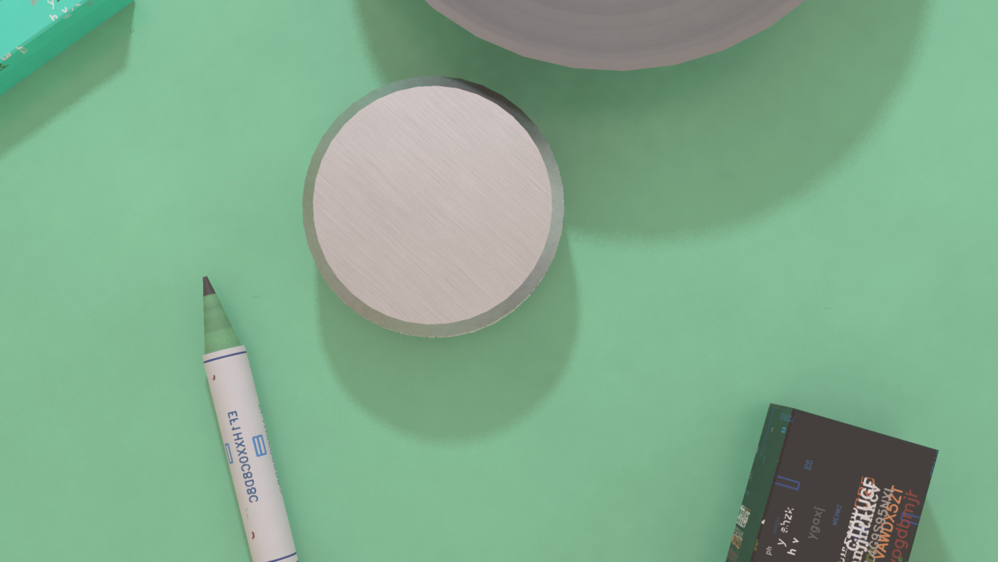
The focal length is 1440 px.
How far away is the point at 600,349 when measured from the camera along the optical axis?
1.627 ft

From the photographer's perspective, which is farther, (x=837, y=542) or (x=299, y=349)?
(x=299, y=349)

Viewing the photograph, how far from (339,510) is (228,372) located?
61 mm

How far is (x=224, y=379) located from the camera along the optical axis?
481 mm

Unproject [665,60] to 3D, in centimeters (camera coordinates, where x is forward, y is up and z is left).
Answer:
(45.0, 6.9, -5.2)

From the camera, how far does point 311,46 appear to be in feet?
1.642

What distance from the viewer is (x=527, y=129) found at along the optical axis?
1.524 ft

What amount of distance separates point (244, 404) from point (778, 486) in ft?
0.580

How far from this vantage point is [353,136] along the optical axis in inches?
18.26

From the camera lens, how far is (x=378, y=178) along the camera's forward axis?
0.463 meters

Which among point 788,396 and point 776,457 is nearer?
point 776,457

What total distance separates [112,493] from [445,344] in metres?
0.125

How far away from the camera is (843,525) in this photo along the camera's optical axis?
45.3 cm

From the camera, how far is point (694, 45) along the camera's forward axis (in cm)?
45.6

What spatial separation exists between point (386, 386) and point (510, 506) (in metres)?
0.059

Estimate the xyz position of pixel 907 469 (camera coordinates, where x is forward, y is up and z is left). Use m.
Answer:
(0.454, -0.059, -0.129)
